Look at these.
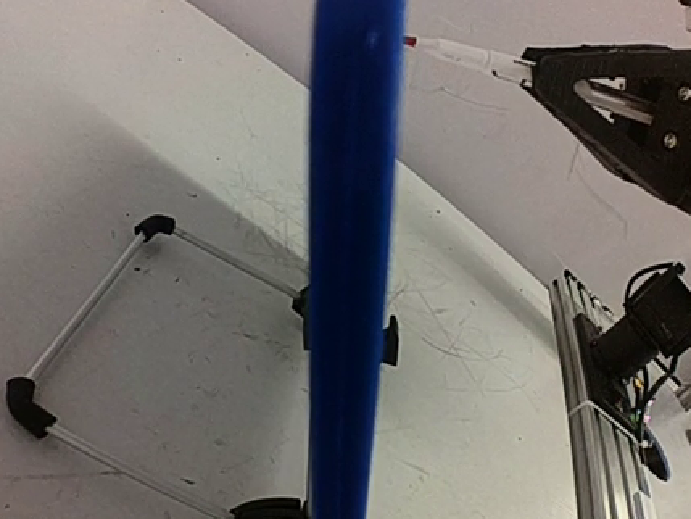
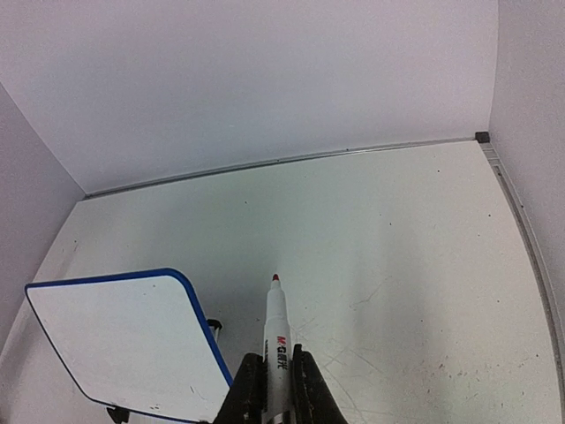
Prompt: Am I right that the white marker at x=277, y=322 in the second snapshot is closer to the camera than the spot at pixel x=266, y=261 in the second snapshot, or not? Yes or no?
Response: Yes.

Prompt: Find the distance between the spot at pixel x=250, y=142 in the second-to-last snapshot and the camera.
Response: Roughly 49.3 cm.

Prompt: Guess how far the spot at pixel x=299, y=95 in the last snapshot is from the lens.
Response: Roughly 54.2 cm.

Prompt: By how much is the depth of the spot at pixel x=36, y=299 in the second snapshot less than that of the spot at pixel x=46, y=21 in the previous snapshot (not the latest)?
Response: 11.8 cm.

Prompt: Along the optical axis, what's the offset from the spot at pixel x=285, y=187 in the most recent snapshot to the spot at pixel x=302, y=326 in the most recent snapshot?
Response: Roughly -18.9 cm.

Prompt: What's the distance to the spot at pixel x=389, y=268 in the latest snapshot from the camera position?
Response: Roughly 39.8 cm.

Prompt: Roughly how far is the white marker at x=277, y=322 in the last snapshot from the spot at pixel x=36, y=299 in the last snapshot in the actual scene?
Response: Roughly 38.9 cm.

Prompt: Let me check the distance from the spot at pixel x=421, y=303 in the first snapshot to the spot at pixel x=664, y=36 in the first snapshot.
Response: Roughly 51.9 cm.

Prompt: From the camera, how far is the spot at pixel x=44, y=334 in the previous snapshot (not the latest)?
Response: Roughly 22.0 cm.

